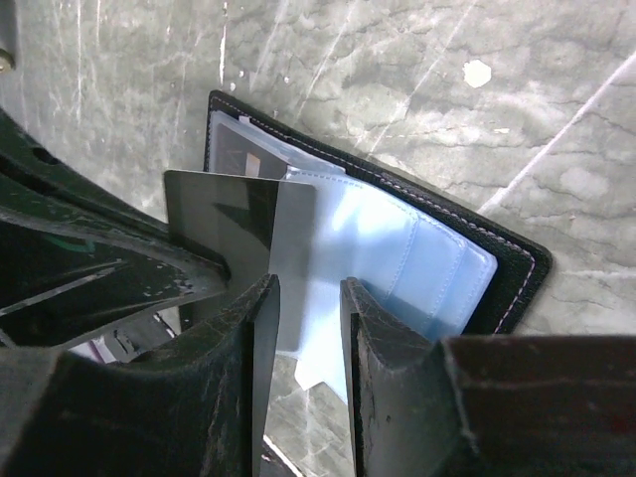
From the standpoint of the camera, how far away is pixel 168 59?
20.6 centimetres

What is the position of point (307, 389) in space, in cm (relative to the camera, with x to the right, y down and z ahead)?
(-0.9, 7.8, 19.9)

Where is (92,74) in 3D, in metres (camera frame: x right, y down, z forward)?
(-0.167, -0.116, 0.278)

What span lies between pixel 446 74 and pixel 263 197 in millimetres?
78

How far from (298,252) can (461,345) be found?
0.12m

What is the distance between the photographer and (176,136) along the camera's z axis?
0.22 m

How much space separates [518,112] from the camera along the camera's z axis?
102 mm

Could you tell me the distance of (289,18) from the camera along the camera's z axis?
145 mm

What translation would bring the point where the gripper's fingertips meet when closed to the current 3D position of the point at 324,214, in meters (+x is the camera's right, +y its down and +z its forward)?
(0.003, -0.025, -0.004)

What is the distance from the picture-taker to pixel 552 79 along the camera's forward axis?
0.312 feet

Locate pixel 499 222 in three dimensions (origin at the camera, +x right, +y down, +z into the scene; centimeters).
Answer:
(5.0, -0.4, 11.3)

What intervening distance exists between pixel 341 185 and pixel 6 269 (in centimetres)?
11.9

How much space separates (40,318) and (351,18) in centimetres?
15.5

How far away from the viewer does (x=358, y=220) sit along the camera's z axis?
138mm

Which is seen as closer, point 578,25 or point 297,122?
point 578,25

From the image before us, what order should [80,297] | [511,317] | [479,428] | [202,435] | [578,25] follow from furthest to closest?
[80,297]
[511,317]
[578,25]
[202,435]
[479,428]

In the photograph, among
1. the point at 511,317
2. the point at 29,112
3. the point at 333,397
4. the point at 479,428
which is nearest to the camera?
the point at 479,428

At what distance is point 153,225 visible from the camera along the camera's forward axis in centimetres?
15.1

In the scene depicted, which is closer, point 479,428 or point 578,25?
point 479,428

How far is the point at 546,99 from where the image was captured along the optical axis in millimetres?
97

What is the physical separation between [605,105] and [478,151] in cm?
3.1

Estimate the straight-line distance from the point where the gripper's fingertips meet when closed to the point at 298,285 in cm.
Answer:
1.6

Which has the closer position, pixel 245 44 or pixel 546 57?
pixel 546 57

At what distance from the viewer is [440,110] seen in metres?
0.12

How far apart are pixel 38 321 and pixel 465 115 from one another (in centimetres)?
16.4

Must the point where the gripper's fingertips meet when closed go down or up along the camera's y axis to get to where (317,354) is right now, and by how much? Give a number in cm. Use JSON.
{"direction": "down", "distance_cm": 3.4}

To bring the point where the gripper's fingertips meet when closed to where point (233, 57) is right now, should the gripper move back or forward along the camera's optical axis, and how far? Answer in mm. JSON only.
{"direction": "forward", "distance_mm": 22}
